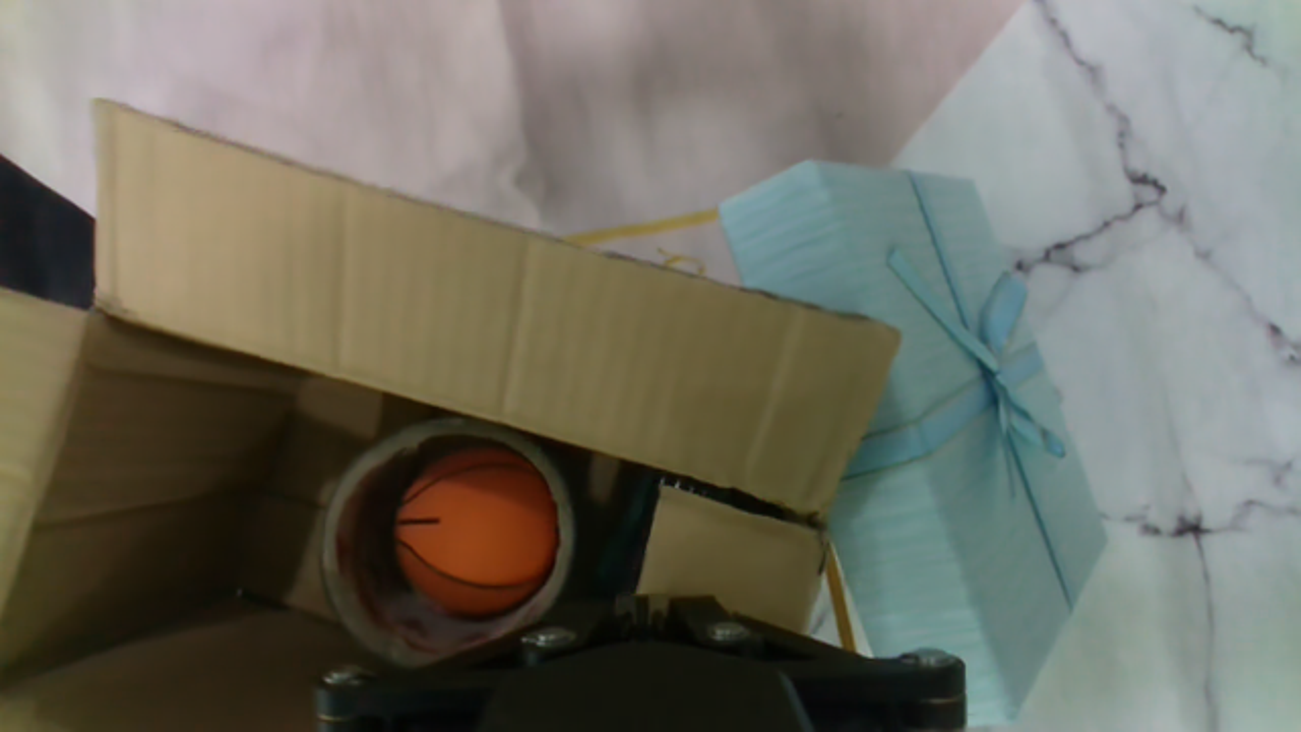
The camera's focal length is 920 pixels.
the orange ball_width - 5.5cm
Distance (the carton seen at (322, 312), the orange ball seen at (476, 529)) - 11.7cm
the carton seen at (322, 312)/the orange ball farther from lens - The orange ball
